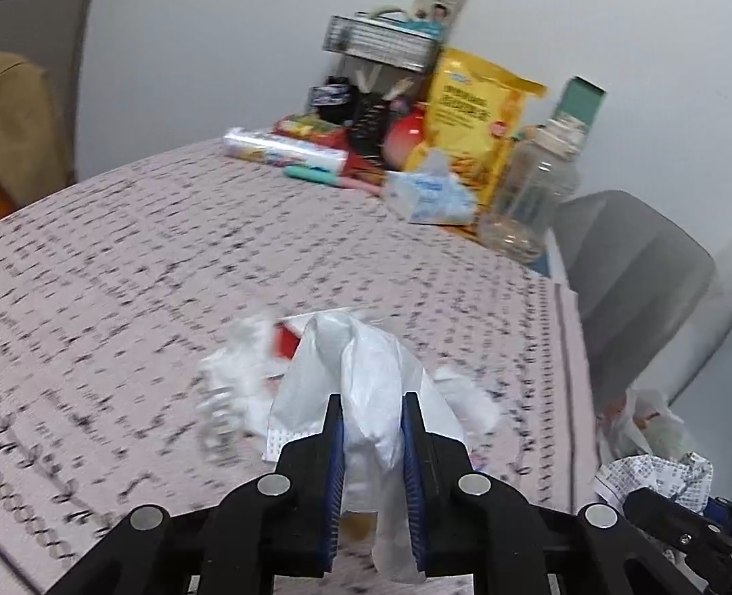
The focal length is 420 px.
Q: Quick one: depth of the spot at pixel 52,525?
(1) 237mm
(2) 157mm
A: 2
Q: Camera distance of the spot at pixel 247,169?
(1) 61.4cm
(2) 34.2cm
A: 1
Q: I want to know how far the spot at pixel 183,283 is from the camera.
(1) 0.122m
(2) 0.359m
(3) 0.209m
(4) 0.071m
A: 2
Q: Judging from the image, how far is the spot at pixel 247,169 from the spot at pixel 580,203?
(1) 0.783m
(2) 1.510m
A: 1
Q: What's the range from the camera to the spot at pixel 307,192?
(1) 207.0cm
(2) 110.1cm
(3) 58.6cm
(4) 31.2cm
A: 3
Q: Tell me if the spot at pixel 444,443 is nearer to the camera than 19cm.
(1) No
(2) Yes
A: 2
